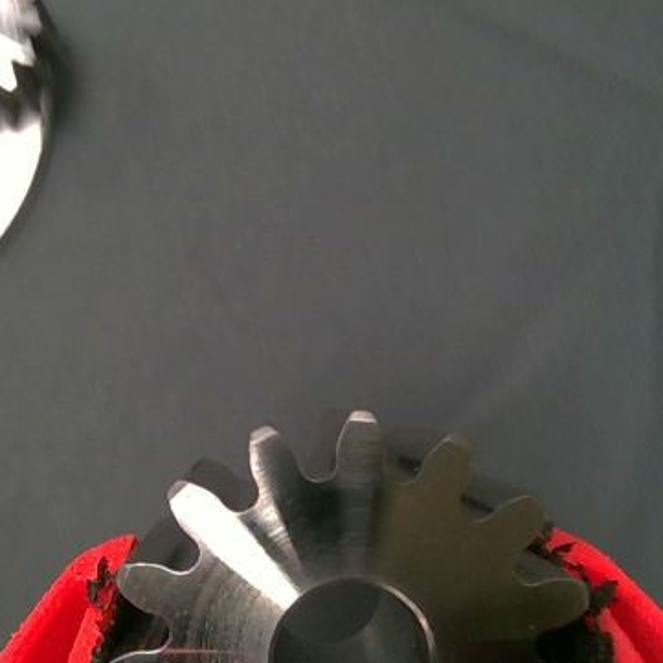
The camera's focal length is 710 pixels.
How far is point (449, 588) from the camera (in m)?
0.073
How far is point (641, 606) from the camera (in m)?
0.075
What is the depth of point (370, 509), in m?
0.073
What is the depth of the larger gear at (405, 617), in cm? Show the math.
Physical span ≈ 4.5 cm
Endpoints: (153, 617), (581, 617)
Span in the image = 581 − 153 = 428 px
Depth = focal length × physical span ÷ span in the image = 710 × 4.5 ÷ 428 = 7.5 cm
